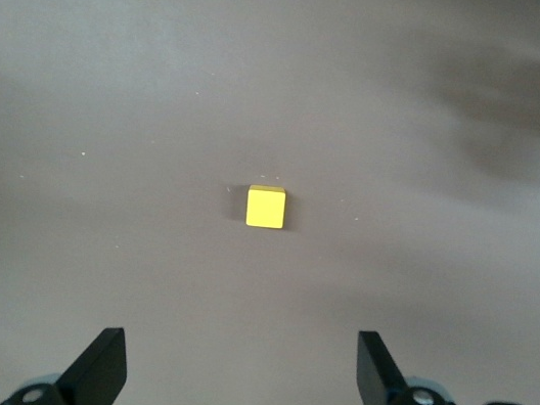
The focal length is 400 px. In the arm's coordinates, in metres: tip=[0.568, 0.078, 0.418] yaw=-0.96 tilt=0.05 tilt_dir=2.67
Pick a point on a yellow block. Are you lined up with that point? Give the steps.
Yellow block: pixel (265, 210)
Where the gripper would land: (272, 202)
Gap right in the image ≈ -0.010 m
Gap up in the image ≈ -0.010 m
Image right, in the arm's axes = (cos(yaw), sin(yaw)) = (cos(-0.96), sin(-0.96)) = (0.574, -0.819)
Image up, in the arm's axes = (-sin(yaw), cos(yaw)) = (0.819, 0.574)
Move = gap right × image right + gap up × image up = -0.010 × (0.574, -0.819) + (-0.010) × (0.819, 0.574) = (-0.014, 0.002) m
Goal = tip + move = (0.568, 0.078) + (-0.014, 0.002) = (0.554, 0.080) m
Length of the move = √((-0.014)² + 0.002²) = 0.014 m
Lined up (within 0.02 m)? 0.014 < 0.02, so yes
